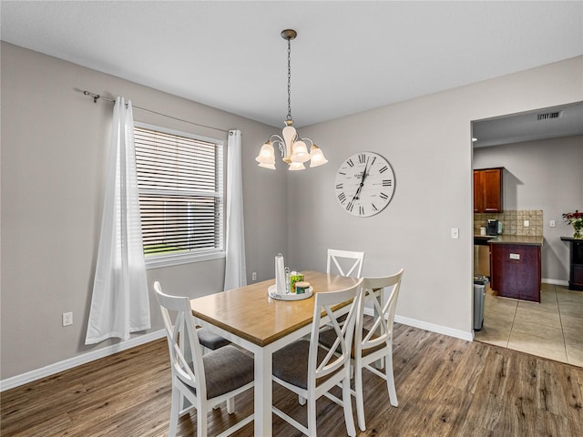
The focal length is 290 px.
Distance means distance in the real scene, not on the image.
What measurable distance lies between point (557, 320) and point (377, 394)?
2.89 metres

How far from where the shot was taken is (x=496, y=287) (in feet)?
15.2

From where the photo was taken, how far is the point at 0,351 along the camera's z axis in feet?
7.30

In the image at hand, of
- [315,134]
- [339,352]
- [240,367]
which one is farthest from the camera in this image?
[315,134]

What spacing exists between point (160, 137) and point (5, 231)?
158 cm

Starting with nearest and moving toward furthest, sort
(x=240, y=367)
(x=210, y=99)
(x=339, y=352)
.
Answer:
(x=240, y=367)
(x=339, y=352)
(x=210, y=99)

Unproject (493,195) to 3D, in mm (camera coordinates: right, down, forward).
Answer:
(3765, -433, 5465)

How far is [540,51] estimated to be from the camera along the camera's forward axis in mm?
2396

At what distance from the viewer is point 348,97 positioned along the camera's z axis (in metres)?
3.37

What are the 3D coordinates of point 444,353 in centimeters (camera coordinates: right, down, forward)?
(145, 128, 278)

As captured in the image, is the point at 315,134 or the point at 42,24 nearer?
the point at 42,24

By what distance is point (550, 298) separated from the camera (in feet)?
14.5

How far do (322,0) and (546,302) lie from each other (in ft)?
16.2

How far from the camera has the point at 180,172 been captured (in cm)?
337

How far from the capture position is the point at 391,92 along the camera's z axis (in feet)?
10.6

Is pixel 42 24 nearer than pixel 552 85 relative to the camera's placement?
Yes

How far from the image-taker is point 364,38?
2.22 metres

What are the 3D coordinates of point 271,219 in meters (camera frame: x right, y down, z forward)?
(-0.30, 0.02, 4.43)

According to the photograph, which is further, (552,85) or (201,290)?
(201,290)

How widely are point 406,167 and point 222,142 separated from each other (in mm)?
2287

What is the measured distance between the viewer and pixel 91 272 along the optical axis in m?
2.66

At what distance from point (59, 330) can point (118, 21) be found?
8.18ft

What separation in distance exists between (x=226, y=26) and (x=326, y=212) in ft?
8.81
